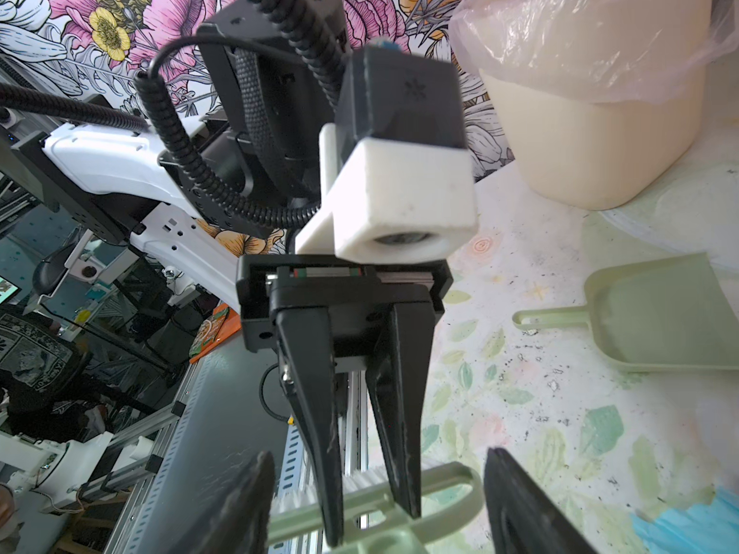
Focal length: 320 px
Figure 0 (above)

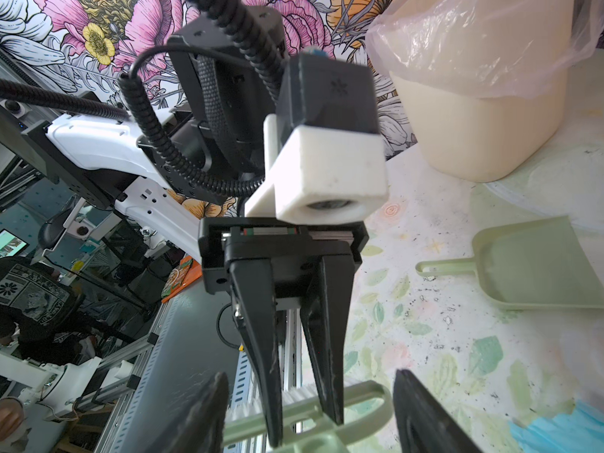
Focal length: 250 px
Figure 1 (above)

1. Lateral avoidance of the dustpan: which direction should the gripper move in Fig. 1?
Left
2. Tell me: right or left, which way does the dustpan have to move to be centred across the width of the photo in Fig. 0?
Left
